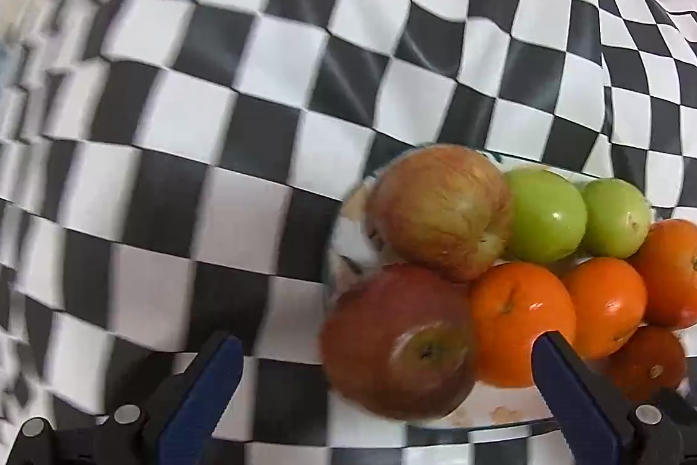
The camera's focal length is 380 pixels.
**Suppose a light puff of air blows the orange at (518, 301) slightly toward the camera's left. Do the orange at (518, 301) and the dark red apple at (398, 348) end up further apart or closer together?**
Closer together

**For an observer opposite the camera and looking at it, does the orange at (518, 301) appear to the right of the dark red apple at (398, 348)?**
No

**To get the checkered cloth at (221, 63) out of the picture by the shortest sideways route, do I slide it left or right?**
Left

